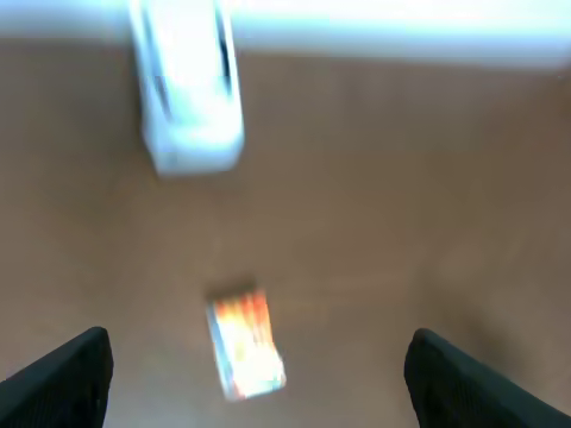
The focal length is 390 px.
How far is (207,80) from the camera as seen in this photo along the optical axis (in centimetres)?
32.9

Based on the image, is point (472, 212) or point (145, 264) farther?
point (472, 212)

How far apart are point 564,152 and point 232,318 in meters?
0.600

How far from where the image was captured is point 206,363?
334 millimetres

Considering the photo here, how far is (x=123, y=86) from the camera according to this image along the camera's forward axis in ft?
1.191

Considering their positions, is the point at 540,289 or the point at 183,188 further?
the point at 540,289

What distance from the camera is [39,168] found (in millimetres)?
315

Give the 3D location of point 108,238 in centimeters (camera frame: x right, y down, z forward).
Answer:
(-15.4, 2.1, 32.5)

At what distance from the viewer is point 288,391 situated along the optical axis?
0.358 m

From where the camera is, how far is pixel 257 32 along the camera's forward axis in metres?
0.446

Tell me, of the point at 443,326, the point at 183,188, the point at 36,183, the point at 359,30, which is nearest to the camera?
the point at 36,183

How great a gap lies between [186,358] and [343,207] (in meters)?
0.226

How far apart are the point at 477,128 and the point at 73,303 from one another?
1.805 ft

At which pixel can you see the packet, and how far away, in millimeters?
(244,345), 320 millimeters

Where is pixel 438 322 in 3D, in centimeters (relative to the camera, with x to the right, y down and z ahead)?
(17.2, 12.3, 45.0)

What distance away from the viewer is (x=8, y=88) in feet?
1.048

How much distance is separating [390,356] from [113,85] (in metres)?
0.392

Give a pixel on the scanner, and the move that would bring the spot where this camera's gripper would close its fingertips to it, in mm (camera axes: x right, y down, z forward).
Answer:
[189,101], offset (-74, -129, 228)

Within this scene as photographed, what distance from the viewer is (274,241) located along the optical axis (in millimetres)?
390
